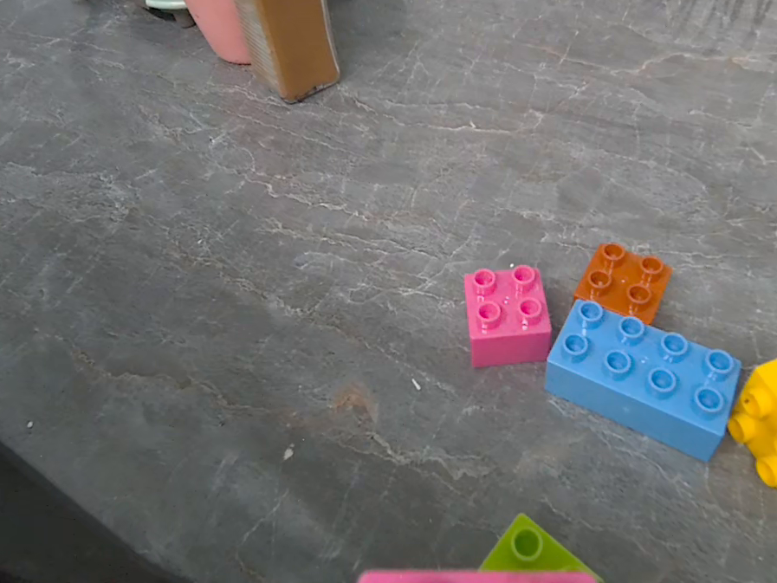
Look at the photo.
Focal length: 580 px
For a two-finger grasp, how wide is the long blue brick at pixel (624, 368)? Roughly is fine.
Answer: Looks like 3 centimeters.
